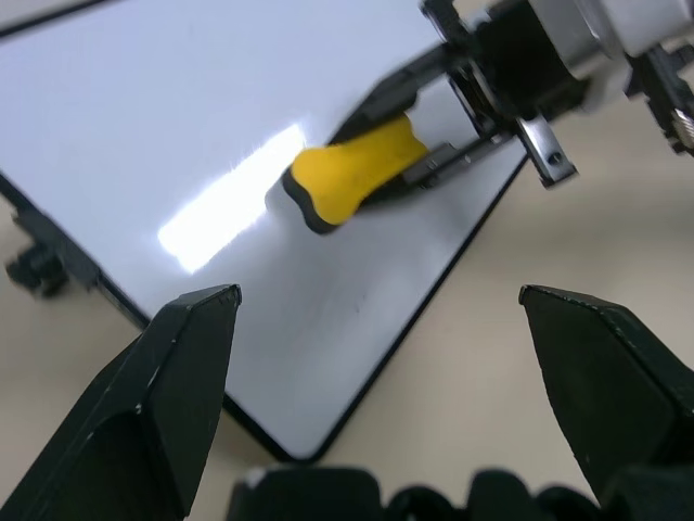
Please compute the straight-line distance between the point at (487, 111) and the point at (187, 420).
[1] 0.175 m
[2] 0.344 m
[1] 0.175 m
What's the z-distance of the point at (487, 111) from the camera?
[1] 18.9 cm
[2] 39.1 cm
[1] 18.9 cm
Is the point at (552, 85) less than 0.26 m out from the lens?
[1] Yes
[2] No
[1] Yes
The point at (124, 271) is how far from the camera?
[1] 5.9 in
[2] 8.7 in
[1] 5.9 in
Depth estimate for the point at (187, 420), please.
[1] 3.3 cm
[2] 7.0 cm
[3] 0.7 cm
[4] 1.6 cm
[2] 7.0 cm
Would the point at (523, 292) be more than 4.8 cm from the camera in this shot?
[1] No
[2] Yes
[2] Yes
